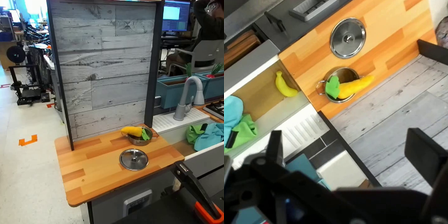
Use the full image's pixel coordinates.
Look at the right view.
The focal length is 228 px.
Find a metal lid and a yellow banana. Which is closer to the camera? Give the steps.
Metal lid: pixel (347, 38), depth ≈ 57.3 cm
Yellow banana: pixel (285, 85), depth ≈ 67.9 cm
Compare the depths: 57.3 < 67.9
Closer: metal lid
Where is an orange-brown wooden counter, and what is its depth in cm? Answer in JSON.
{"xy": [387, 28], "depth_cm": 59.9}
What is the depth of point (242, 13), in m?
0.973
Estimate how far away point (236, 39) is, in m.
0.890
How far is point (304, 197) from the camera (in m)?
0.082
